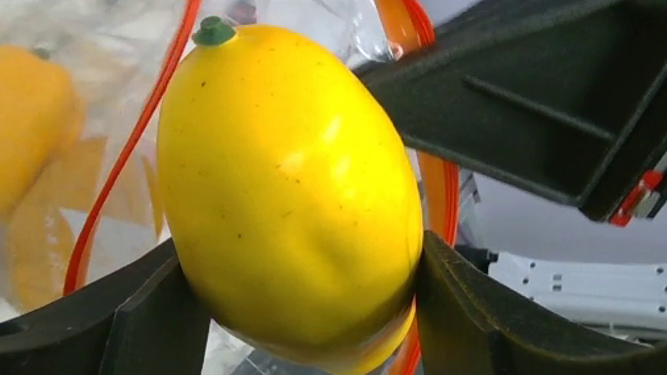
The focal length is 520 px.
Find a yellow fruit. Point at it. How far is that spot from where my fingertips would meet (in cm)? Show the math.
Where the fingertips would meet: pixel (311, 241), depth ~ 14.9 cm
Yellow fruit: pixel (291, 196), depth ~ 9.1 cm
Forward = object depth - fingertip depth = 9.1 - 14.9 = -5.8 cm
Right of the fingertips ~ -0.1 cm
Down from the fingertips ~ -1.5 cm
Straight-line distance = sqrt(forward**2 + right**2 + down**2) = sqrt((-5.8)**2 + (-0.1)**2 + (-1.5)**2) = 6.0 cm
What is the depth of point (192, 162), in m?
0.090
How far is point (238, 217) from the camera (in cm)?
9.1
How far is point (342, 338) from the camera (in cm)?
10.5
